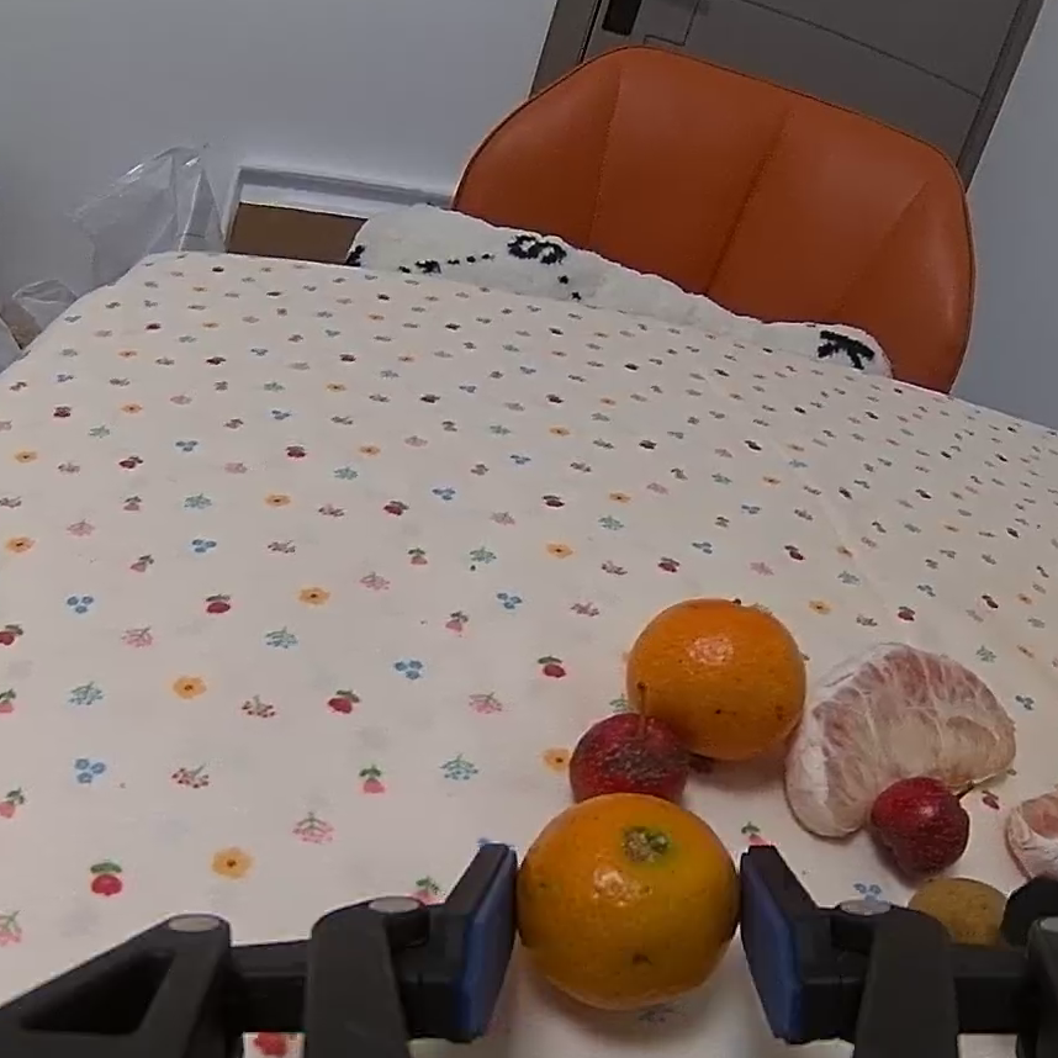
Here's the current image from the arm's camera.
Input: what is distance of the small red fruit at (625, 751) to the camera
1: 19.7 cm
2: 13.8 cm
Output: 1
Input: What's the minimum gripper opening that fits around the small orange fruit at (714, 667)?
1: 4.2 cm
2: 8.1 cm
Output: 1
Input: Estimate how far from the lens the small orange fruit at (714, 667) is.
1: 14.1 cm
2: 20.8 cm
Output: 2
